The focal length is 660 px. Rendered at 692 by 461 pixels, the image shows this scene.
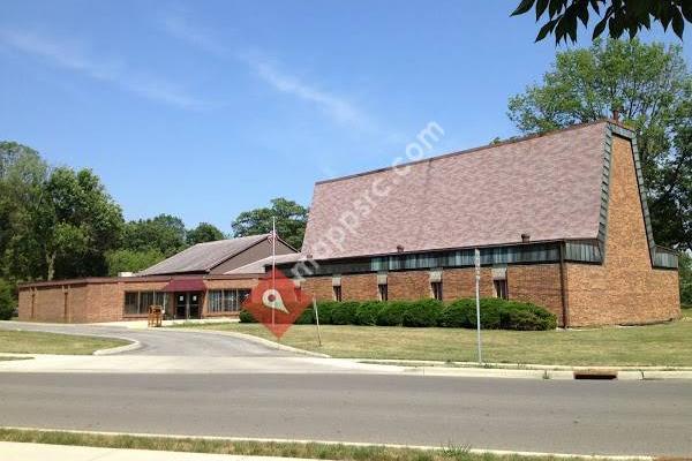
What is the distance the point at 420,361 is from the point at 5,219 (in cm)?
7243

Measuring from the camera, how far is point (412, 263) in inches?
1513

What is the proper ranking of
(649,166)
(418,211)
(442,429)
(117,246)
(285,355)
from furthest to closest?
(117,246), (649,166), (418,211), (285,355), (442,429)

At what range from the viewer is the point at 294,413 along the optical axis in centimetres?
1020

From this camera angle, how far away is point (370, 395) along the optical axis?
11922 mm

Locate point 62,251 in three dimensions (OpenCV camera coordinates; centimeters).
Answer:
(-2963, 223, 6869)

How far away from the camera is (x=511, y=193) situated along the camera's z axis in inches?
1484

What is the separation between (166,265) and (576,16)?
63420 mm

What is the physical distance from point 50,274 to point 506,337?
58003mm

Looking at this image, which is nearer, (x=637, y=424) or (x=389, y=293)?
(x=637, y=424)

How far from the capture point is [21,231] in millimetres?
72750

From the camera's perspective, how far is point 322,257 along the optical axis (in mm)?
44625

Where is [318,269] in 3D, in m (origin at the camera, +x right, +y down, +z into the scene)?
(-1.83, 2.62, 44.44)

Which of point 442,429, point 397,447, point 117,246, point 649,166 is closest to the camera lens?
point 397,447

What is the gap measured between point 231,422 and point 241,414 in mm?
725

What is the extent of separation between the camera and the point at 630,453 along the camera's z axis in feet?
23.6

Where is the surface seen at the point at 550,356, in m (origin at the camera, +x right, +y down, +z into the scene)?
(5.83, 3.60, 18.69)

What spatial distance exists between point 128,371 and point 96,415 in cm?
753

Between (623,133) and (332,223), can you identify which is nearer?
(623,133)

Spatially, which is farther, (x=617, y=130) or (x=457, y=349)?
(x=617, y=130)

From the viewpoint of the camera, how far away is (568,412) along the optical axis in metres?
9.95

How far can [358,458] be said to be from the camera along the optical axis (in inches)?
269

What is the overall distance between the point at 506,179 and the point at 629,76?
92.9 ft
